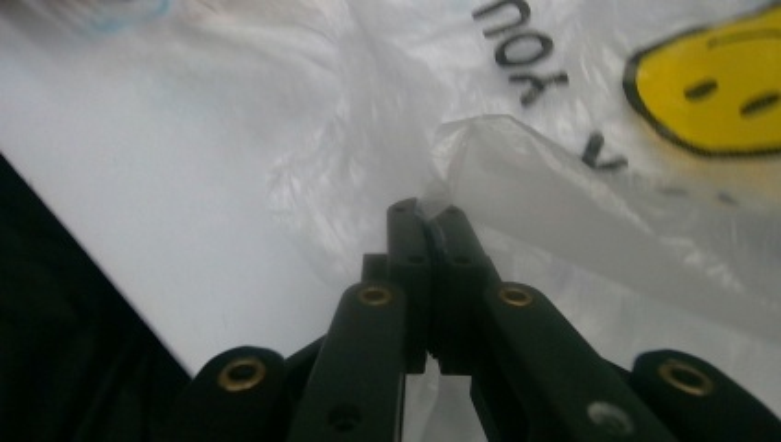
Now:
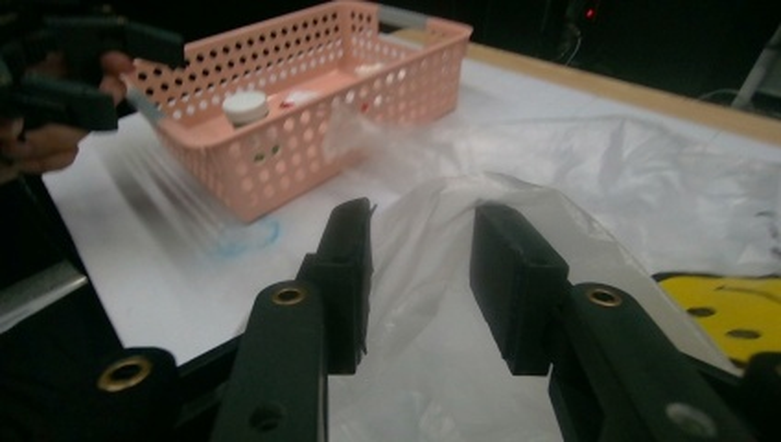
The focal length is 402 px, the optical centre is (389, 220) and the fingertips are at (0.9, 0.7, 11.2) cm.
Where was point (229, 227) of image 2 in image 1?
[105, 4]
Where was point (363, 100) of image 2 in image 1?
out of view
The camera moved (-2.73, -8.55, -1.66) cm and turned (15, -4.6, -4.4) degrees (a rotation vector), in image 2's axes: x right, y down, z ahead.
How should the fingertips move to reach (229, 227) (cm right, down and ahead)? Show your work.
Match in image 1: (105, 4)
Lens distortion: small
With the camera's turn undone = (105, 4) rotated by (-15, 4.6, 4.4) degrees = (186, 116)
Disparity in y = 116 - 227 = -111 px
Pixels from centre = 116 - 220 = -104 px
Depth = (focal length * move down - pixels from centre * move ahead) / disparity = (402 * (-8.55) - (-104) * (-1.66)) / (-111) = (-3437.1 - 172.64) / (-111) = -3609.74 / (-111) = 32.5 cm
Right of the camera = (x - centre x) * depth / focal length = (229 - 389) * 32.5 / 402 = -12.9 cm
Down from the camera = (y - centre y) * depth / focal length = (227 - 220) * 32.5 / 402 = 0.6 cm
Offset = (right, down, depth) - fingertips = (-12.9, 0.6, 32.5) - (0.9, 0.7, 11.2) = (-13.8, -0.1, 21.3) cm
Would the fingertips close on that exact spot? no
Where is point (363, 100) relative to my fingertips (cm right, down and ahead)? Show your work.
Match in image 1: out of view, so can't triangulate
Estimated depth: about 33.9 cm
Right of the camera = (x - centre x) * depth / focal length = (363 - 389) * 33.9 / 402 = -2.2 cm
Down from the camera = (y - centre y) * depth / focal length = (100 - 220) * 33.9 / 402 = -10.1 cm
Offset = (right, down, depth) - fingertips = (-2.2, -10.1, 33.9) - (0.9, 0.7, 11.2) = (-3.1, -10.8, 22.7) cm
Would the fingertips close on that exact spot? no
